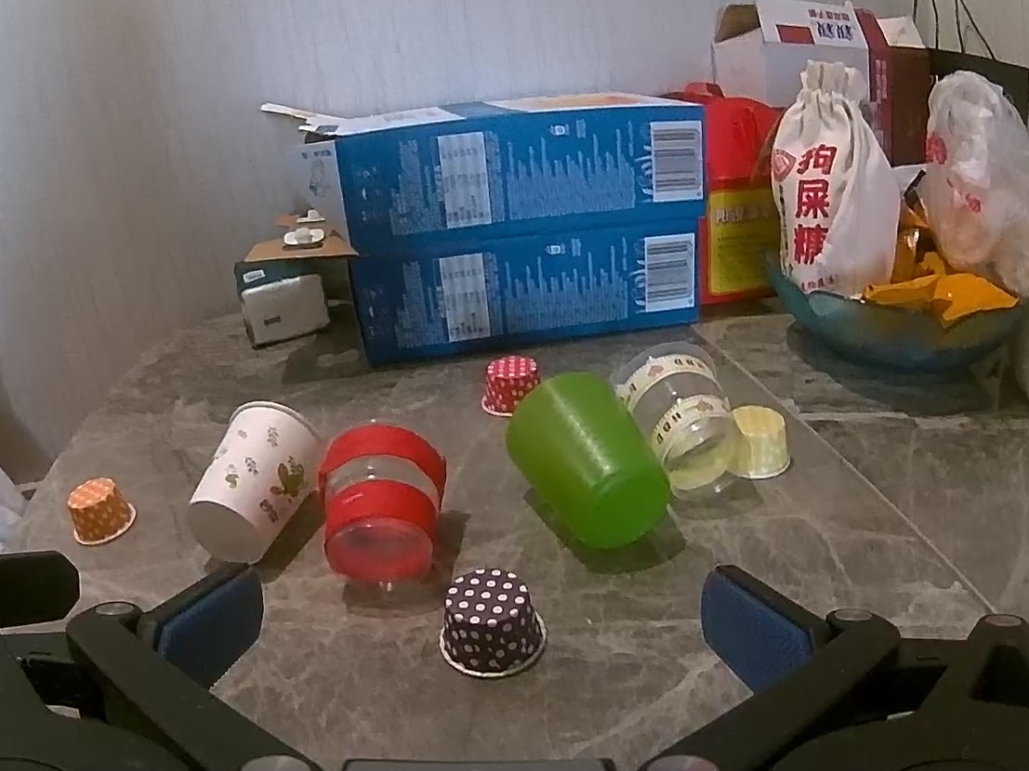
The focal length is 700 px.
To nest the white paper cup seen at (x=253, y=473) onto the dark dotted paper cup seen at (x=494, y=623), which horizontal direction must the white paper cup seen at (x=253, y=473) move as the camera sees it: right or left?
A) right B) left
Answer:
A
If the photo were rotated 90 degrees clockwise, which would be further left: the dark dotted paper cup seen at (x=494, y=623) or the white paper cup seen at (x=253, y=473)?
A) the dark dotted paper cup B) the white paper cup
Answer:
A
Which way, right or left, should the robot turn its wrist to bring the white paper cup seen at (x=253, y=473) to the middle of the picture?
A) right B) left
Answer:
B
